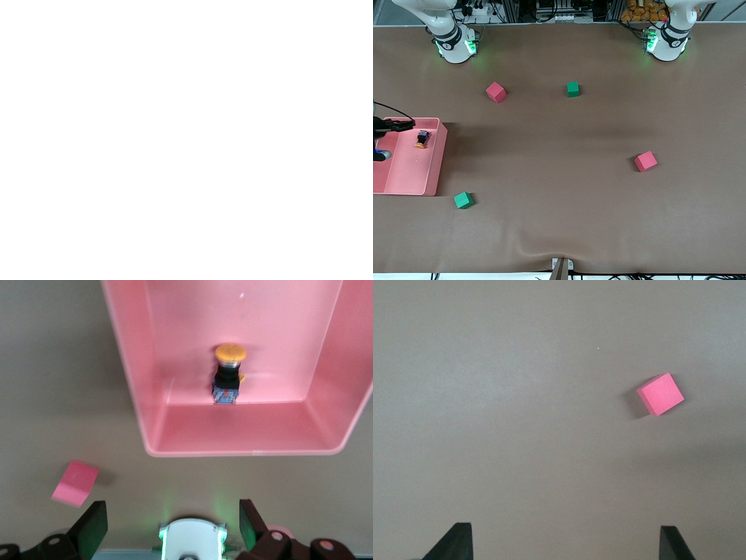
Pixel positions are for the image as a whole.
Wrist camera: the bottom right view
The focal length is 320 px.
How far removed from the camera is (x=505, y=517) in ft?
2.25

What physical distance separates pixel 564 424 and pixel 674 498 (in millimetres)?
277

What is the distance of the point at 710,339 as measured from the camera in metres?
0.62

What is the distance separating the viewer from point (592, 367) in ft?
2.11

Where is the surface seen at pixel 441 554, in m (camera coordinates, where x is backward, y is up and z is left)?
(-0.125, -0.052, 0.045)

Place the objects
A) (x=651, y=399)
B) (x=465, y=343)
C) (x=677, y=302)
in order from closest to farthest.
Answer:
(x=651, y=399) < (x=677, y=302) < (x=465, y=343)

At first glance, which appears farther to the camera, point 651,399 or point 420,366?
point 420,366

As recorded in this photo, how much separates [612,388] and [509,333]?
0.767ft

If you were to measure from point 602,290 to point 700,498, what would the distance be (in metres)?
0.47

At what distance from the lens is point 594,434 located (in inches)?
25.72

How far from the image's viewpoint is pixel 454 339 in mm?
661

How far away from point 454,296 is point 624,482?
0.51 m

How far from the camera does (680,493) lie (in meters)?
0.65

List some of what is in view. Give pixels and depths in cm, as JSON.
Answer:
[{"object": "pink cube", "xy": [660, 394], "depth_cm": 57.7}]

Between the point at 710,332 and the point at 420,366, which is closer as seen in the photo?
the point at 710,332

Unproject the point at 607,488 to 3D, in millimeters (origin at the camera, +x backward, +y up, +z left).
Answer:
(-660, -142, -102)

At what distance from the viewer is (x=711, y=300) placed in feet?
2.00

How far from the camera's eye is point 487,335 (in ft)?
2.15
